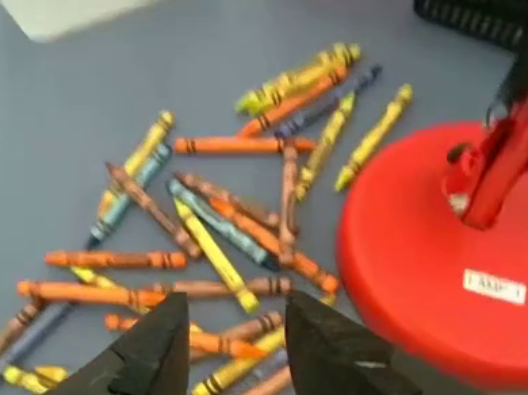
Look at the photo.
In a horizontally flipped copy of this photo, which side of the orange-brown crayon @ (308, 268) would the brown crayon @ (123, 180) be on: left or right? Right.
If the camera rolled a half turn around its lens axis, which side of the image would the brown crayon @ (123, 180) be on, left or right? Right.
Would you agree or disagree with calling it a mistake to say the orange crayon @ (276, 114) is left of the gripper from the camera's view? Agree.
To bring the orange crayon @ (276, 114) and the gripper together by moving only the gripper, which way should it go in the camera view: right or left? Right.
If the screen darkens row by row starting at the bottom, which of the brown crayon @ (123, 180) or the orange crayon @ (276, 114) goes dark first? The brown crayon.
